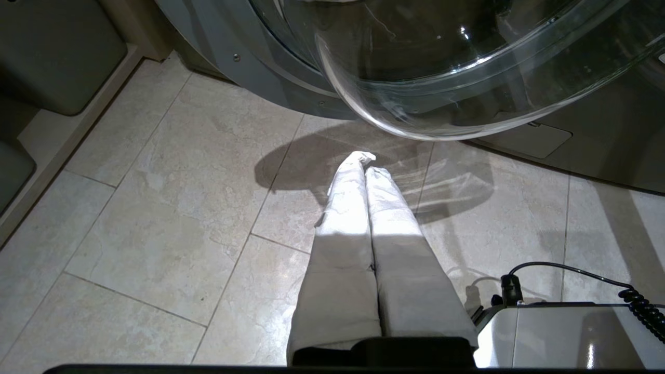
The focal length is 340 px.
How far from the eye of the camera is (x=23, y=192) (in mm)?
725

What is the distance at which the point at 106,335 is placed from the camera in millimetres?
657

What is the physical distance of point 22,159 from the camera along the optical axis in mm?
701

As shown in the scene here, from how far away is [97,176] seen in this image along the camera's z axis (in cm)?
78.6

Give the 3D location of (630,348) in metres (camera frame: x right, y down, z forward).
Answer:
(0.387, 0.201, 0.433)

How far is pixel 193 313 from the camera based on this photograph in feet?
2.207

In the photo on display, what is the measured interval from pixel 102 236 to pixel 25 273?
0.163 metres

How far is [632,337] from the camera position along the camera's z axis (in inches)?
17.23

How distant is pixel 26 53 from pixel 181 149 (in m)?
0.325

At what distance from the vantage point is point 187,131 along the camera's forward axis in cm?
83.8

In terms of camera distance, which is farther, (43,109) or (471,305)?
(43,109)

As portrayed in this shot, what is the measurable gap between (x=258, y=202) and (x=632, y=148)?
0.789m

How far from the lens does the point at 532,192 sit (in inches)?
31.12

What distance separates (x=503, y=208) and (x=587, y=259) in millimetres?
202

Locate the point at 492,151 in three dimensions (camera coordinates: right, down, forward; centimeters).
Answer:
(39.8, -10.3, 83.1)

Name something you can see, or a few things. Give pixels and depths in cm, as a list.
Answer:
- grey cabinet [56, 52]: 69.6 cm

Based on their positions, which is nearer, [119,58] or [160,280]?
[160,280]

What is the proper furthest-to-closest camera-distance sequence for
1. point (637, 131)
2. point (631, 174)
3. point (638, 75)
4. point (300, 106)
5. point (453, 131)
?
1. point (631, 174)
2. point (637, 131)
3. point (638, 75)
4. point (300, 106)
5. point (453, 131)
